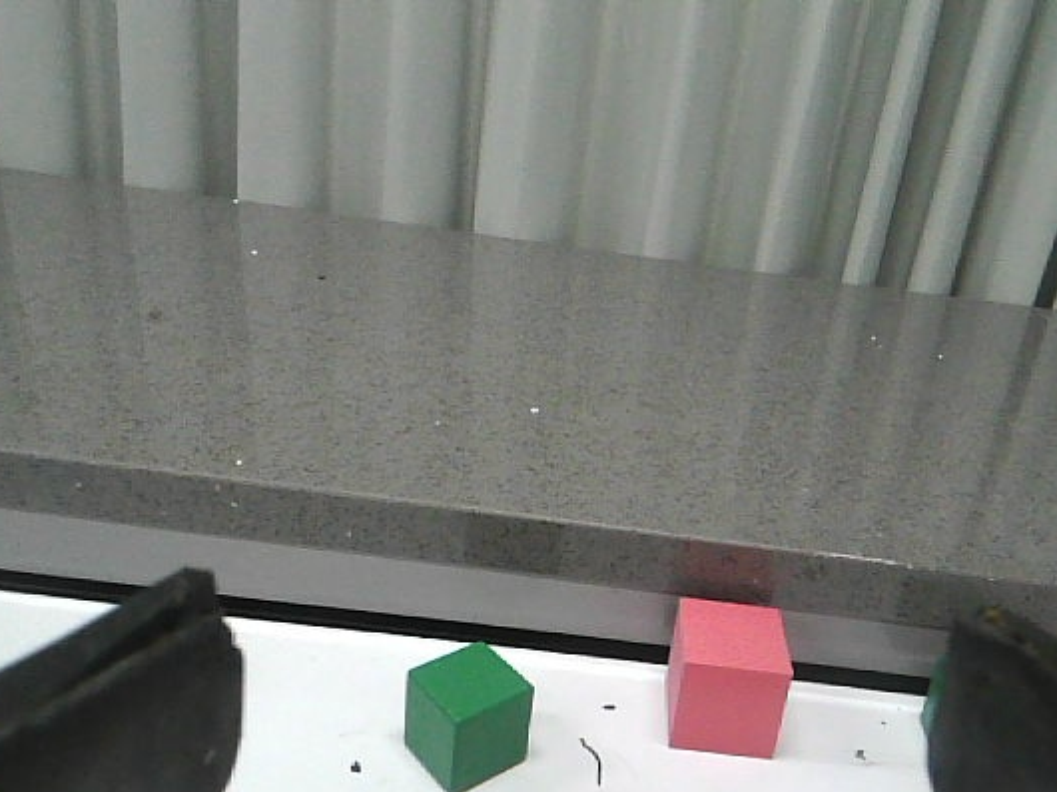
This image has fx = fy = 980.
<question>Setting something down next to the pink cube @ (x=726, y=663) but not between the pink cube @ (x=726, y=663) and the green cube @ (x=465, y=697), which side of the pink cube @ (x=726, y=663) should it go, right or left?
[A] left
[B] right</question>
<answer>B</answer>
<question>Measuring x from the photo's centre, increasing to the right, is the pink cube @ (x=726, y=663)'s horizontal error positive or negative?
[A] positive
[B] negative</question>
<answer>A</answer>
